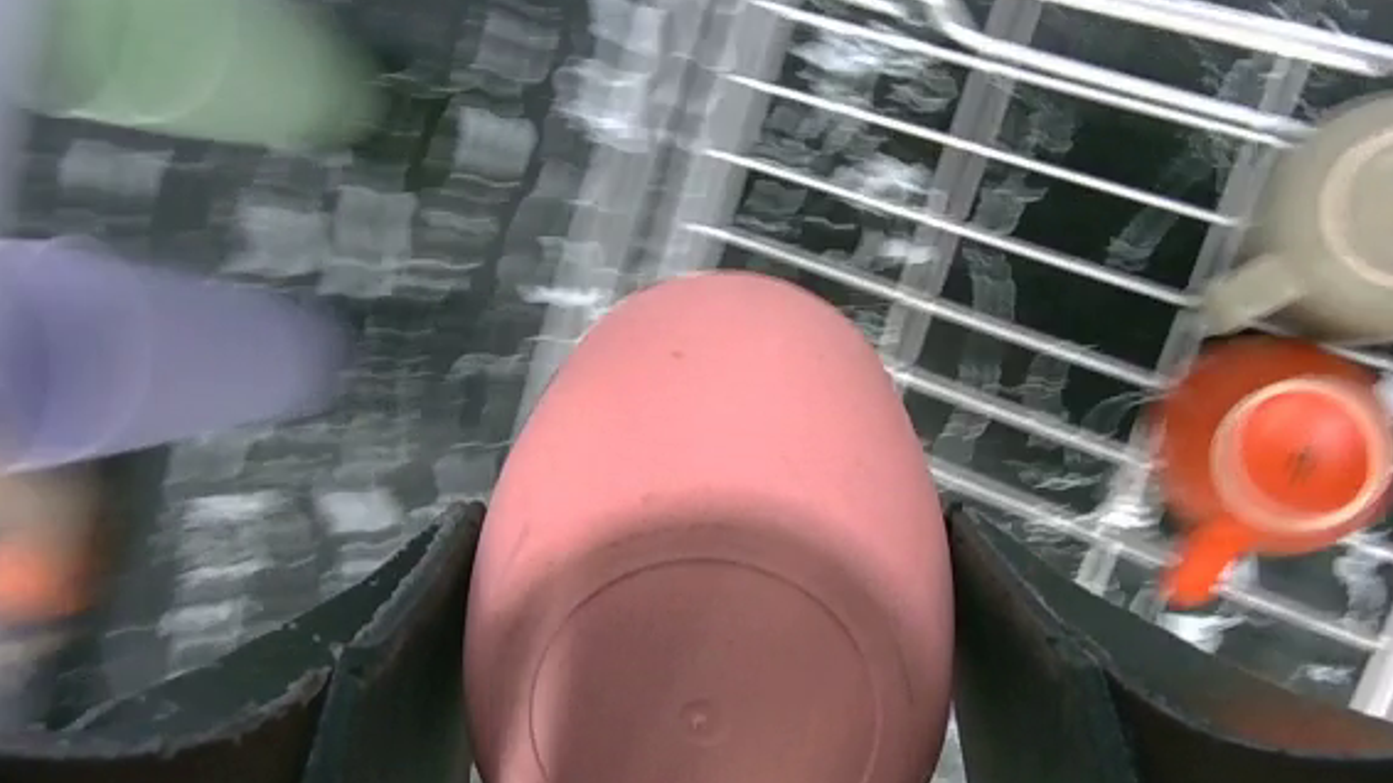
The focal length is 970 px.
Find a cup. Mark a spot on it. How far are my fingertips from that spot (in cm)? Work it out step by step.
Where the fingertips would meet: pixel (724, 530), depth ≈ 14.9 cm
Cup: pixel (1379, 240), depth ≈ 24.0 cm
Forward = object depth − fingertip depth = 24.0 − 14.9 = 9.1 cm
Right of the fingertips ≈ 16.4 cm
Down from the fingertips ≈ -6.1 cm
Total distance = √(forward² + right² + down²) = √(9.1² + 16.4² + (-6.1)²) = 19.7 cm
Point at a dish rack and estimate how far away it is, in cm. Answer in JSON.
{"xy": [975, 80], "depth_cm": 34.6}
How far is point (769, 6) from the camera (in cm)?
38.4
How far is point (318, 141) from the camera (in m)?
0.457
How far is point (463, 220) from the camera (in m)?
0.456
